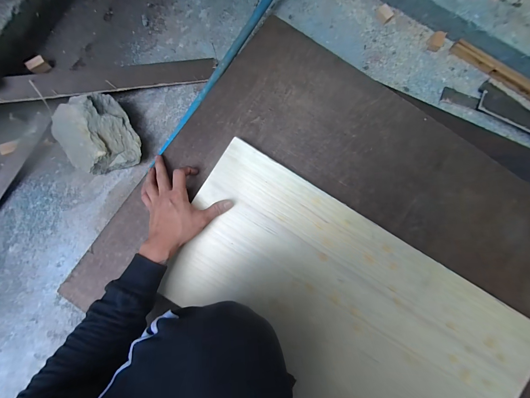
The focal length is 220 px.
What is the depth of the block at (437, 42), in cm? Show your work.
Endpoints: (441, 31), (431, 51)
Physical size ≈ 5.9 cm
Apparent size = √((441 − 431)² + (51 − 31)²) = 22 px
Depth = focal length × physical size / apparent size = 220 × 5.9 / 22 = 59.0 cm
